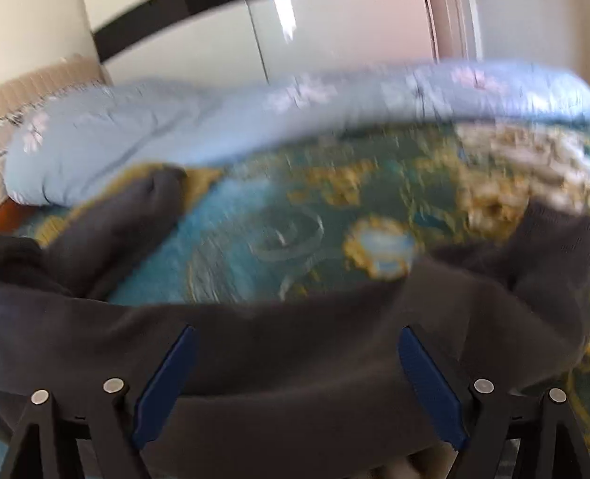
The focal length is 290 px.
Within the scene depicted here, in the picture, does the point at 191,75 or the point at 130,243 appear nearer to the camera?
the point at 130,243

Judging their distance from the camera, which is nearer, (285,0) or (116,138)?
(116,138)

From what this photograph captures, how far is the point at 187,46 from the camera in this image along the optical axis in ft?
4.156

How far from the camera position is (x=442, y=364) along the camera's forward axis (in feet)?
0.255

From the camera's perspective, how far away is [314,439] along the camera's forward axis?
10.1 cm

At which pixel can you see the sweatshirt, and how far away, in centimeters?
[291,357], 15.4 centimeters

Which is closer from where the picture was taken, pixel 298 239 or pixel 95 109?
pixel 298 239

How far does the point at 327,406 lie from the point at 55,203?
3.031 ft

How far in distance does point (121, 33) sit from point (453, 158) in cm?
185.9

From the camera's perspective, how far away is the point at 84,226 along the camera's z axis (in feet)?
1.002

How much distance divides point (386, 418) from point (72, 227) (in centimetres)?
40.4

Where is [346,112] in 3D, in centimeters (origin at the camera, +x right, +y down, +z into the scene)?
(9.0, -22.3, 47.1)

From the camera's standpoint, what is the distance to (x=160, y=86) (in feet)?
3.151

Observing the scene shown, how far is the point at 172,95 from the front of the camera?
2.947 feet

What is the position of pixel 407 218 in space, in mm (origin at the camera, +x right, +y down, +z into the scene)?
(110, -21, 268)

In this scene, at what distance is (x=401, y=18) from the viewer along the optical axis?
1138 millimetres

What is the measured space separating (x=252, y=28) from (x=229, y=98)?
82.0cm

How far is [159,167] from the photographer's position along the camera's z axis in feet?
1.520
